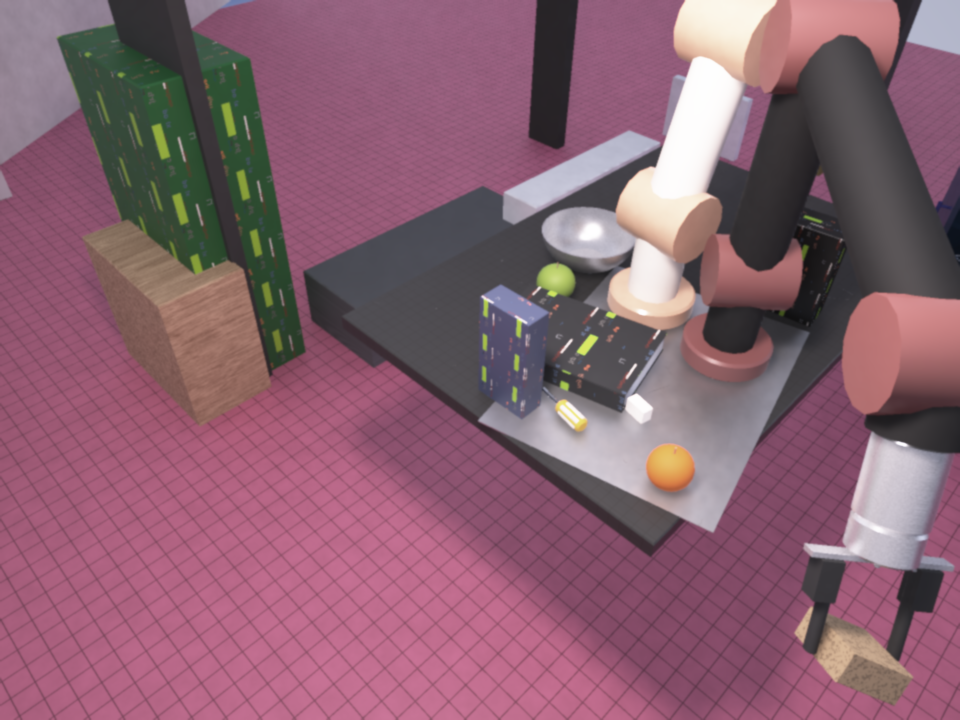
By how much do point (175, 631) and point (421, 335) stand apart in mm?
961

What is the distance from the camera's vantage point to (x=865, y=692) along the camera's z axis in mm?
641

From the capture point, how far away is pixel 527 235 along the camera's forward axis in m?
1.40

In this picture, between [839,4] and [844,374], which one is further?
[839,4]

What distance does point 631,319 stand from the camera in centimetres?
118.5

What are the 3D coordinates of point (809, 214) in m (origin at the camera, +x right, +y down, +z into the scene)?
(0.513, -0.227, 1.146)

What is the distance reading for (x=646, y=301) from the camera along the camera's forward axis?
1185 millimetres

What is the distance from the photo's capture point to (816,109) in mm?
756

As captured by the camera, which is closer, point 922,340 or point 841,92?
point 922,340

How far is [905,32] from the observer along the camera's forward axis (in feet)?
11.27

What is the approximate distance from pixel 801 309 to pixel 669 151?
0.36 metres

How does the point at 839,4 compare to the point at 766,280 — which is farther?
the point at 766,280

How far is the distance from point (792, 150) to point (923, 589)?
501 millimetres

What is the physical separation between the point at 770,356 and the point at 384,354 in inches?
23.11

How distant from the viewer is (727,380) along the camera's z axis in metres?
1.09

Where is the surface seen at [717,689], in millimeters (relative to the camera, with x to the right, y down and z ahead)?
(495, 687, 1533)

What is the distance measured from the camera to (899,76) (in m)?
4.14
